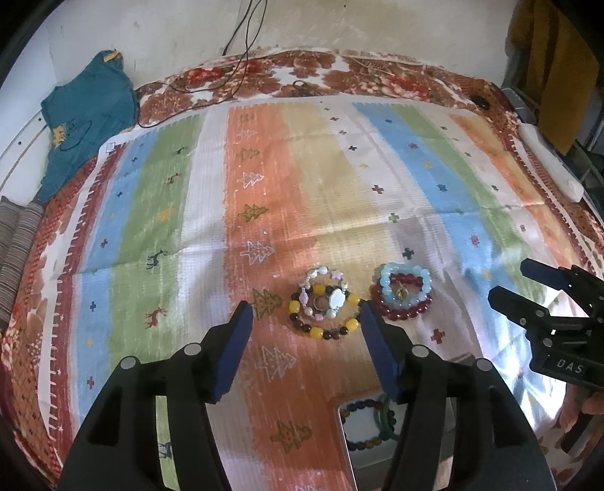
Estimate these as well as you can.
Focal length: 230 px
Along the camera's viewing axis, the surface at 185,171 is 35.8 centimeters out.
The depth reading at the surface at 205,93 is 52.7 centimeters.
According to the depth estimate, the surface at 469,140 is 48.3 centimeters from the camera.
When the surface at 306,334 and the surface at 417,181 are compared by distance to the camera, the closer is the surface at 306,334.
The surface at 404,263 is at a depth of 28.3 centimeters.
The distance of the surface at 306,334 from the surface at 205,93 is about 69.4 centimeters.
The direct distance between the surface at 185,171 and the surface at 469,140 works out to 70.9 centimeters.
